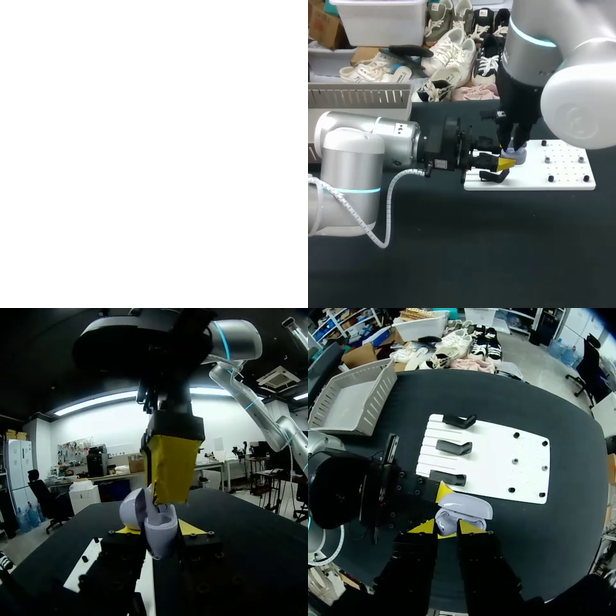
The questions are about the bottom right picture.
**Question:** quick q: the surface at 492,410 under 50 centimetres from the cam? Return a boolean.
**Answer:** true

**Question:** Could you figure out which of the surface at 378,495 and the surface at 375,575 is farther away?
**Answer:** the surface at 375,575

**Question:** Along the viewing direction, how far away is the raised lid at 467,506?
**Answer:** 10.7 centimetres

**Question:** I want to know how far the small pale earbud at 446,523 is from the camera.
**Answer:** 10.6 centimetres

**Question:** camera to the surface at 528,379 distance pls
**Answer:** 130.7 centimetres

**Question:** Estimate how far from the lens the surface at 464,395 is.
**Answer:** 31.9 centimetres

**Question:** The surface at 449,445: less than 52 centimetres from camera? Return a boolean.
**Answer:** true

